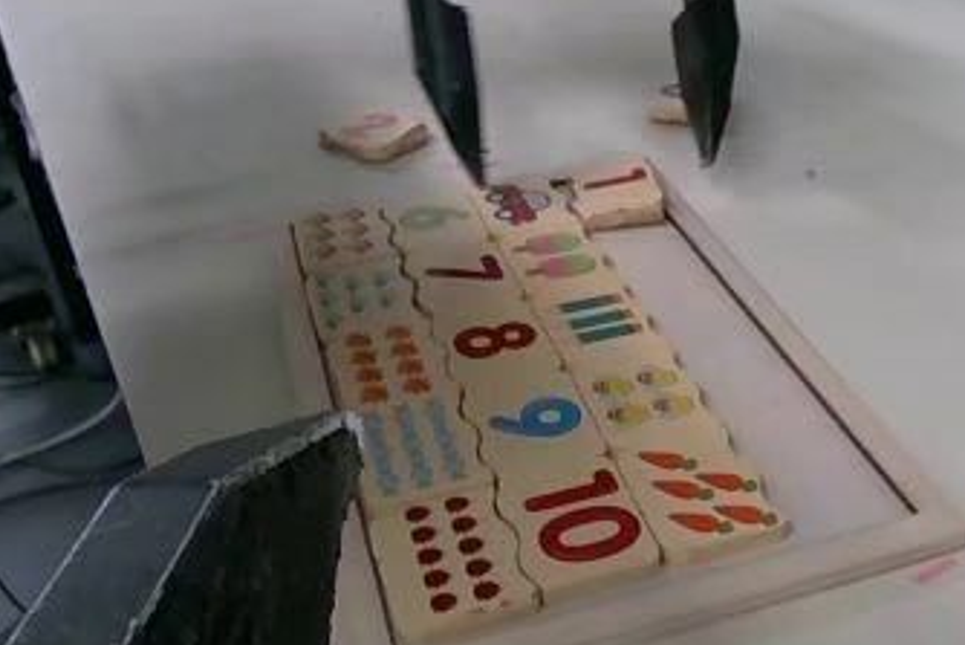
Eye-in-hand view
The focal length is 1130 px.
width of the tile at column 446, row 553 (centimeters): 2.7
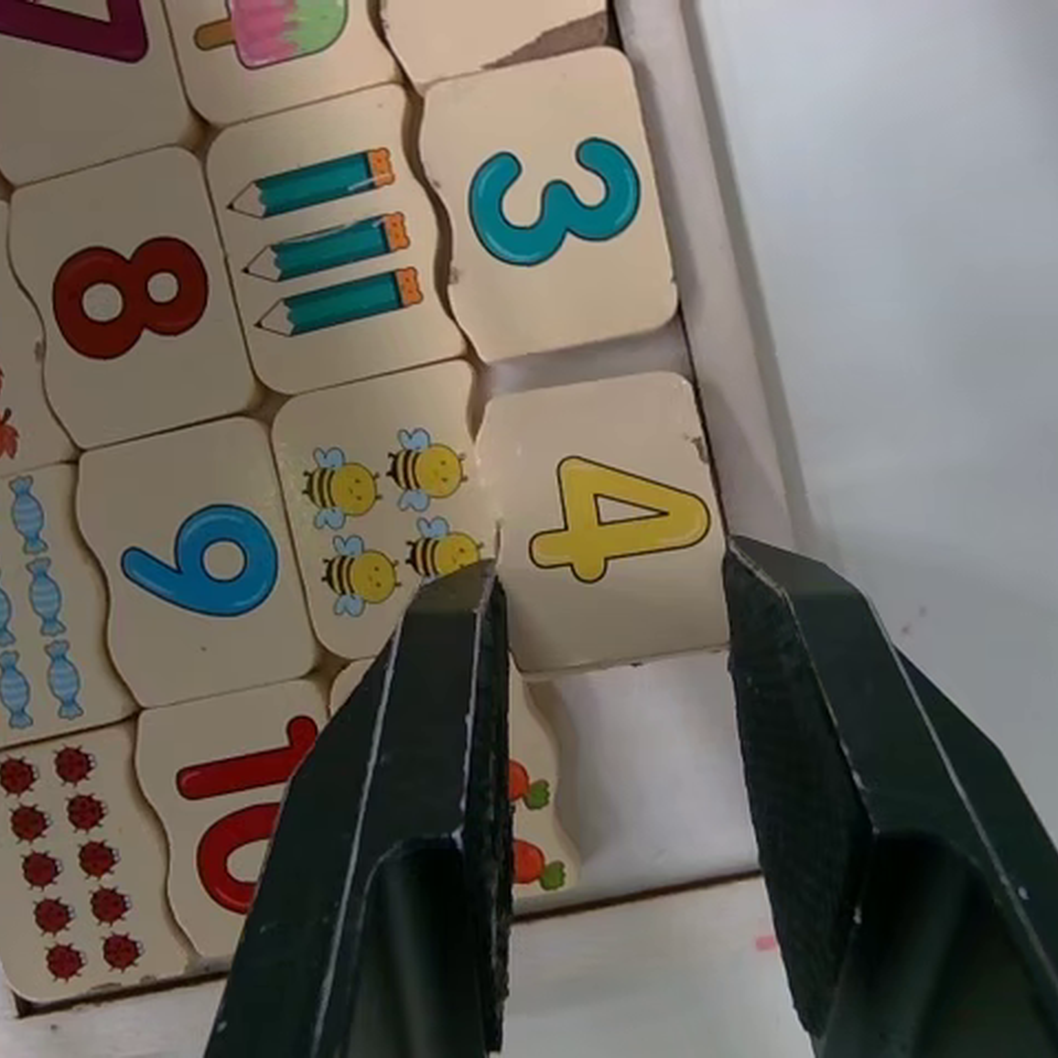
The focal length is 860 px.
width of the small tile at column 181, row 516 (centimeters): 2.6
